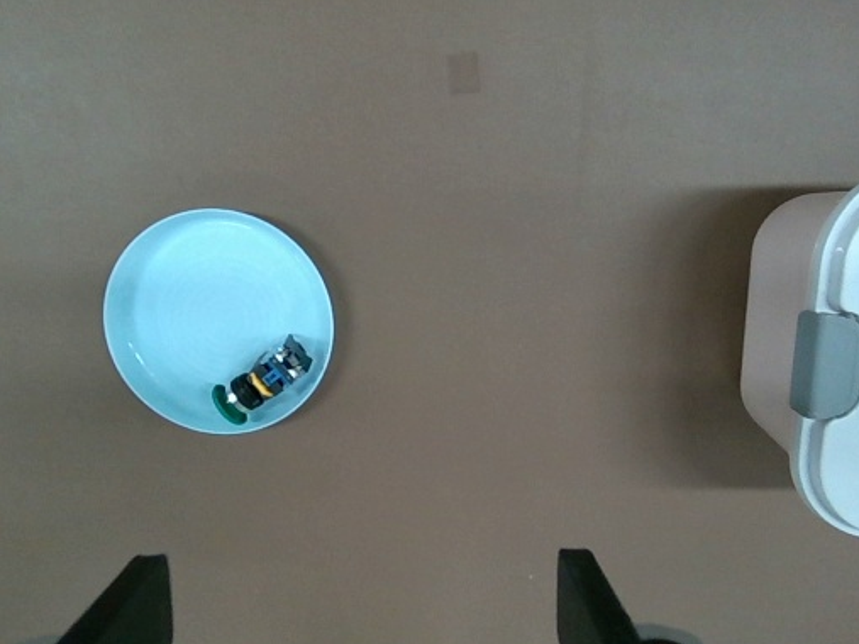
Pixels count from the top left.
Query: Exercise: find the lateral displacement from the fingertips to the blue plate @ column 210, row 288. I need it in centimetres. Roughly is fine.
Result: Left by 15 cm
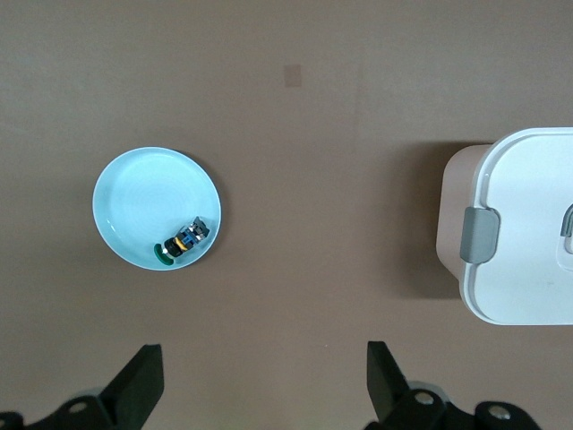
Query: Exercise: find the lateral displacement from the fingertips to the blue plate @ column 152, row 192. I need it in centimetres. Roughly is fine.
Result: Left by 19 cm
